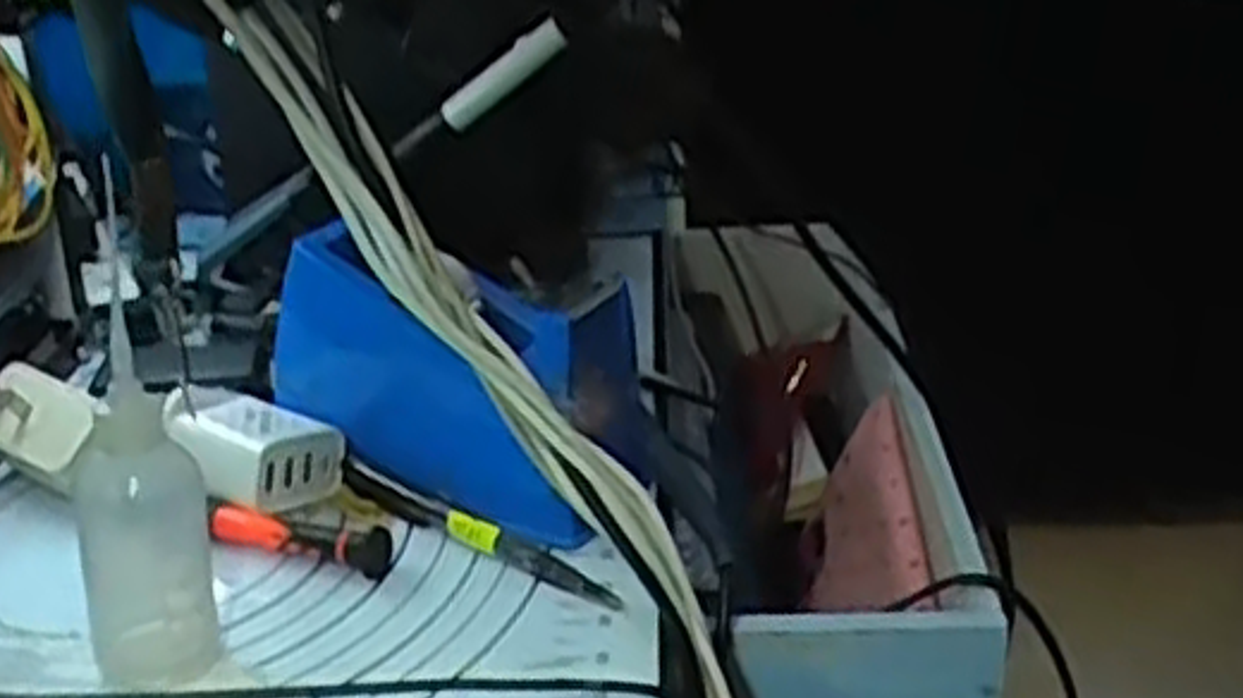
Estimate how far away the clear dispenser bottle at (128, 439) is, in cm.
43.0
